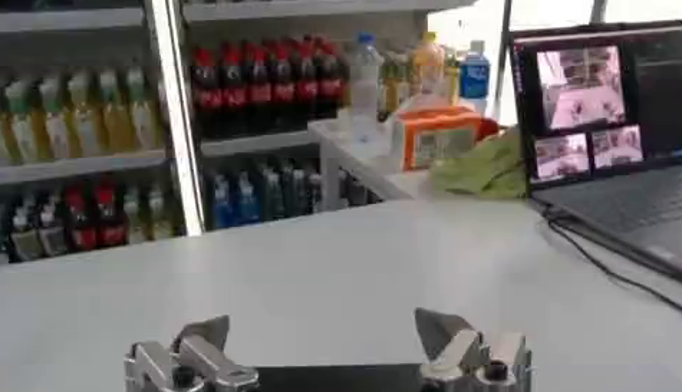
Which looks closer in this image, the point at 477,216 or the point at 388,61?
the point at 477,216

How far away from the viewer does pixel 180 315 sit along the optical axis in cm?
45.9

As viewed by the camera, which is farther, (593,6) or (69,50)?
(593,6)

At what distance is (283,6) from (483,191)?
0.831 meters

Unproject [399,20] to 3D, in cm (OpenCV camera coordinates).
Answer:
(21.3, -64.0, 179.6)

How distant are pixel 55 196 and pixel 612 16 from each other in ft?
8.253

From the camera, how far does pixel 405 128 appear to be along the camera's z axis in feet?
2.771

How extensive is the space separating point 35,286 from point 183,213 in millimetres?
780

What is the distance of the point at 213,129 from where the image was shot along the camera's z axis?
1354 mm

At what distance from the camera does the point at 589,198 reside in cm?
70.4

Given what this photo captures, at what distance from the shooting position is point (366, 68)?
3.324ft

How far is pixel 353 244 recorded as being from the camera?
0.602 m

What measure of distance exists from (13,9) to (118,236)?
617 mm

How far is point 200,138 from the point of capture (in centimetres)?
124.0

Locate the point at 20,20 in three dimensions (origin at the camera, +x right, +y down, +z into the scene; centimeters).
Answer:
(-75.5, -41.2, 109.0)

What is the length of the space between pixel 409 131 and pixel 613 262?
0.396 meters

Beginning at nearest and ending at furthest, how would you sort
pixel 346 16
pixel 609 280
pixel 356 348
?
pixel 356 348
pixel 609 280
pixel 346 16

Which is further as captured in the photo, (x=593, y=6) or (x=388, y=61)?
(x=593, y=6)

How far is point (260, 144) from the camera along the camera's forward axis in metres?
1.373

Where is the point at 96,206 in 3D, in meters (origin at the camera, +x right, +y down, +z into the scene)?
(-0.690, 0.028, 1.300)

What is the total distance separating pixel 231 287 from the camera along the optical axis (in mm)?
507

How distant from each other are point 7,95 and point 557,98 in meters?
1.231

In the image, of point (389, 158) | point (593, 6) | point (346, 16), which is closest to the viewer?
point (389, 158)
